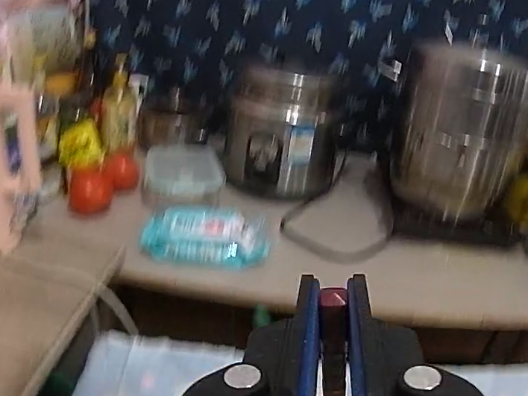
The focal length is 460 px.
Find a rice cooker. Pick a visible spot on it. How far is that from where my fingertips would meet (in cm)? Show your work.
Where the fingertips would meet: pixel (332, 287), depth ≈ 13.1 cm
Rice cooker: pixel (284, 139), depth ≈ 88.5 cm
Forward = object depth − fingertip depth = 88.5 − 13.1 = 75.4 cm
Right of the fingertips ≈ -9.4 cm
Down from the fingertips ≈ -8.8 cm
Straight-line distance = √(forward² + right² + down²) = √(75.4² + (-9.4)² + (-8.8)²) = 76.5 cm
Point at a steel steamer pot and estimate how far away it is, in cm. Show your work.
Position in the image: (470, 139)
Edge pixels: (442, 219), (486, 49)
Span in the image = √((486 − 442)² + (219 − 49)²) = 176 px
True span ≈ 33.5 cm
Distance from the camera = focal length × true span ÷ span in the image = 460 × 33.5 ÷ 176 = 87.6 cm
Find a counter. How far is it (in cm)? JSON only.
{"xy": [407, 274], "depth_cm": 76.3}
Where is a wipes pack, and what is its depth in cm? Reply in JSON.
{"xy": [206, 236], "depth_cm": 69.7}
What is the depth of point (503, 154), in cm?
83.8
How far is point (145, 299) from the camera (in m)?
0.759
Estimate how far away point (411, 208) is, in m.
0.901
